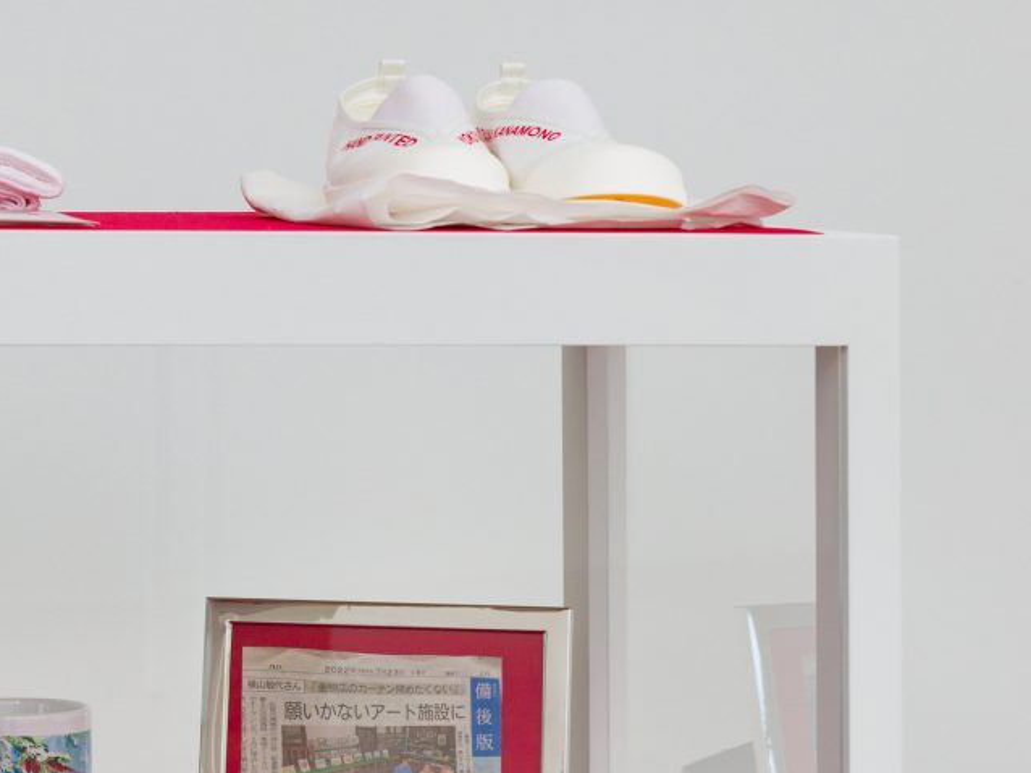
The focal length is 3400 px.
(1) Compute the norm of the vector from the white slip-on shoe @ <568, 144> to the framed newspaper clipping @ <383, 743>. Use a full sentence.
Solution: The real-world distance between the white slip-on shoe @ <568, 144> and the framed newspaper clipping @ <383, 743> is approximately 1.2 feet.
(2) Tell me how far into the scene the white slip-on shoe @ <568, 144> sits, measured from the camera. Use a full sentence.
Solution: The camera's distance to the white slip-on shoe @ <568, 144> comes out to 5.8 feet.
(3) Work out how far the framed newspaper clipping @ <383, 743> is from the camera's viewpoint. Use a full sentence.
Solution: The framed newspaper clipping @ <383, 743> is at a depth of 6.4 feet.
